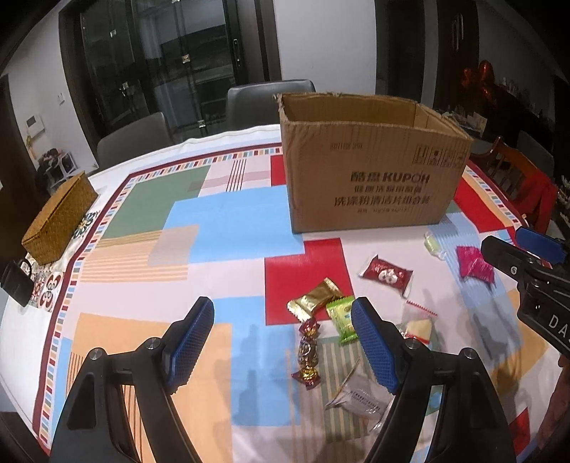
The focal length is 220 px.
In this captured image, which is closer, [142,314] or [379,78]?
[142,314]

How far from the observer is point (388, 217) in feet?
0.869

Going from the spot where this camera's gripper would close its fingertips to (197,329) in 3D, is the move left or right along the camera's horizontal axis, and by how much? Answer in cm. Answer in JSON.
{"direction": "left", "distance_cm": 3.8}

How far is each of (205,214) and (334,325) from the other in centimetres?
25.6

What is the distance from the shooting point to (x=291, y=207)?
255mm

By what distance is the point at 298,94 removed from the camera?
0.268 metres

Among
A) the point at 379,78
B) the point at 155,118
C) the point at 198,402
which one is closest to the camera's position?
the point at 198,402

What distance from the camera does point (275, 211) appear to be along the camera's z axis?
0.325m

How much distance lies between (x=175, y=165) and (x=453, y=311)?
631 mm

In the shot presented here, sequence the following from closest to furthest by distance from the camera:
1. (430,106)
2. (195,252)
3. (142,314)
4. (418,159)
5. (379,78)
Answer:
(418,159) < (142,314) < (195,252) < (430,106) < (379,78)

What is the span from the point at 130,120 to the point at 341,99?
1.768 meters

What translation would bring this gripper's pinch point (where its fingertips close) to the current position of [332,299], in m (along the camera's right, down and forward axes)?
(0.052, 0.025, 0.090)

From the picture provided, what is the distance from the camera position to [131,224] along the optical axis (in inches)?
13.73

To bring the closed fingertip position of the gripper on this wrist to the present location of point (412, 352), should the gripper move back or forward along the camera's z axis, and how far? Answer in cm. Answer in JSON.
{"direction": "back", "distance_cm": 6.6}

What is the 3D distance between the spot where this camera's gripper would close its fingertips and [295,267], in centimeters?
12.6

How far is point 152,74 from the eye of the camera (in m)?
0.959

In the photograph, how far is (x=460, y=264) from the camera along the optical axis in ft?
0.733

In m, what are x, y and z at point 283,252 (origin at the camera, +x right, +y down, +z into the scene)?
(0.001, 0.013, 0.272)

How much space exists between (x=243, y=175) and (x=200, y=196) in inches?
3.67

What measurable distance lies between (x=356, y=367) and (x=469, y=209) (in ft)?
1.180

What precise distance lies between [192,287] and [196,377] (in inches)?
4.32

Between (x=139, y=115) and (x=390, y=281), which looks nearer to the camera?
(x=390, y=281)

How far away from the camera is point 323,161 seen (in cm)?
20.4

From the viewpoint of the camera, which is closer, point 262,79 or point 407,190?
point 407,190

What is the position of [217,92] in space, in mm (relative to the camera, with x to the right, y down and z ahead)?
(-884, -2054, 2392)

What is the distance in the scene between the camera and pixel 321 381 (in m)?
0.170

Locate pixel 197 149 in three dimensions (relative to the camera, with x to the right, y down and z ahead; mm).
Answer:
(-240, -263, 546)
